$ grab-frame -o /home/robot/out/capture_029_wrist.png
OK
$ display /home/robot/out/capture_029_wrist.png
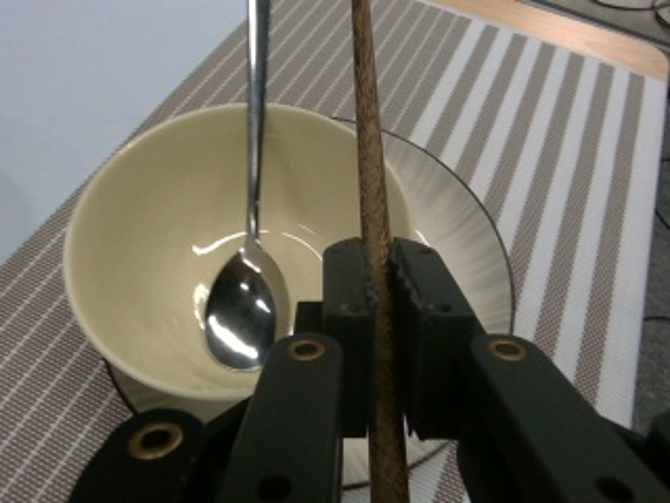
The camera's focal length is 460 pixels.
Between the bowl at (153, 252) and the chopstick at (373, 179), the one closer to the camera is the chopstick.
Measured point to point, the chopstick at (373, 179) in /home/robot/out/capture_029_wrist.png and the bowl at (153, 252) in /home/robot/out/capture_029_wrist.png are 11 centimetres apart.
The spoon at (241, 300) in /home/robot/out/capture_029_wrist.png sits 18 centimetres from the camera.
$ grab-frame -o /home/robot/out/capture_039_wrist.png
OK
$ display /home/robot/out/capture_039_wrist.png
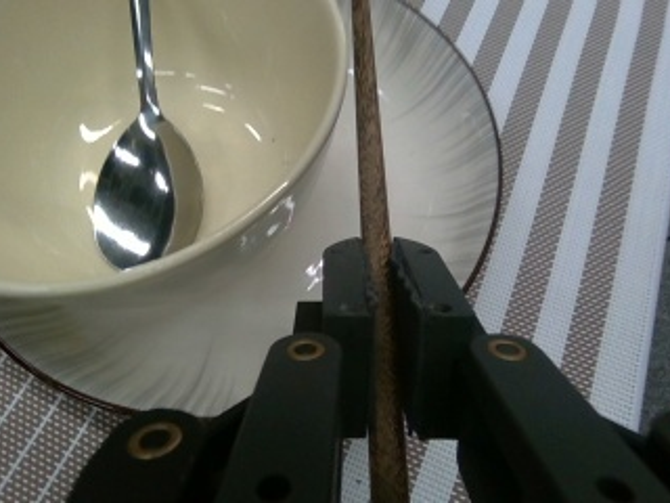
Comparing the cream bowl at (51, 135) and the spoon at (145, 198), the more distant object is the cream bowl.
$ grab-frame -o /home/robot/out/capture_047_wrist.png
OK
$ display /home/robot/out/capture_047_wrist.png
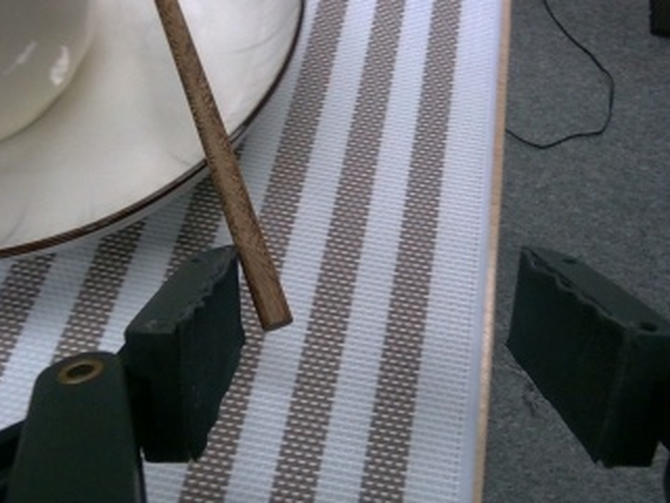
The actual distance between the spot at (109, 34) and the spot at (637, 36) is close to 128 centimetres.
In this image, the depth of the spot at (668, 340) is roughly 6 centimetres.
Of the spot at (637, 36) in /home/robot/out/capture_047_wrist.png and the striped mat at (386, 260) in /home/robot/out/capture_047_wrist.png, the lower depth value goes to the striped mat at (386, 260) in /home/robot/out/capture_047_wrist.png.
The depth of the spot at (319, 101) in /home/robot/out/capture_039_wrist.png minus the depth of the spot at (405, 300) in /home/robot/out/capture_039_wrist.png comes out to 4 centimetres.
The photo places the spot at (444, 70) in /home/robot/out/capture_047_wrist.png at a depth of 17 centimetres.
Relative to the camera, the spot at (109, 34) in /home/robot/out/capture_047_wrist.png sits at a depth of 16 centimetres.
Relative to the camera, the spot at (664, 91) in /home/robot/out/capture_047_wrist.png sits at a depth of 101 centimetres.
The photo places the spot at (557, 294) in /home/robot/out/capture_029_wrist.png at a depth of 24 centimetres.
